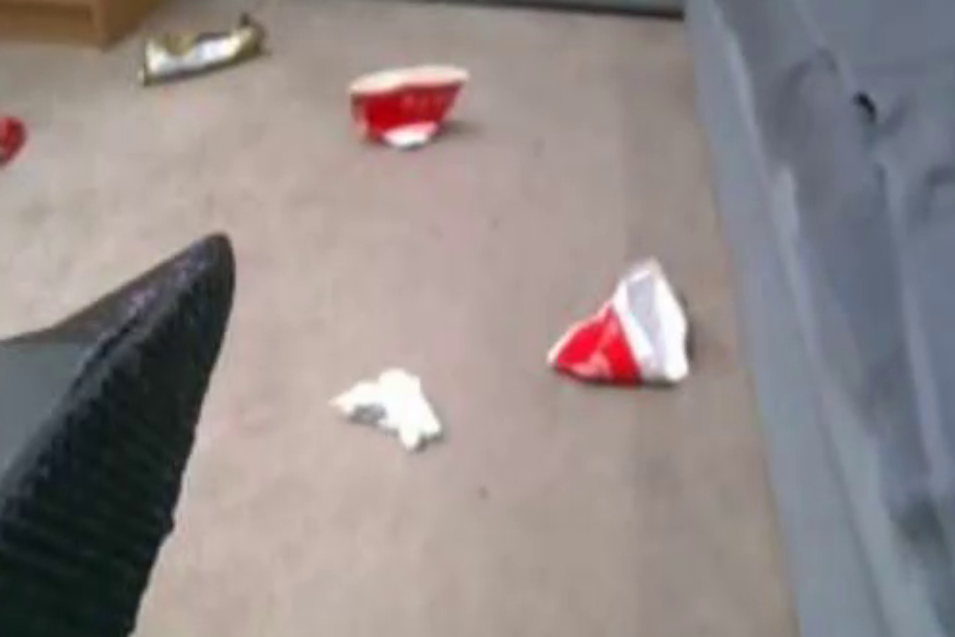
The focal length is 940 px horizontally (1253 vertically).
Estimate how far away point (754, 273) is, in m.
0.852
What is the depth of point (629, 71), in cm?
150.8
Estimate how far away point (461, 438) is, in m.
0.808
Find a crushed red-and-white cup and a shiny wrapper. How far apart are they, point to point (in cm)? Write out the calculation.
Crushed red-and-white cup: at (631, 344), depth ≈ 88.9 cm
Shiny wrapper: at (177, 56), depth ≈ 142.7 cm
Difference in the image plane ≈ 71.4 cm
Depth difference = 142.7 - 88.9 = 53.8 cm
Distance = sqrt(difference in the image plane^2 + depth difference^2) = sqrt(71.4^2 + 53.8^2) = 89.4 cm
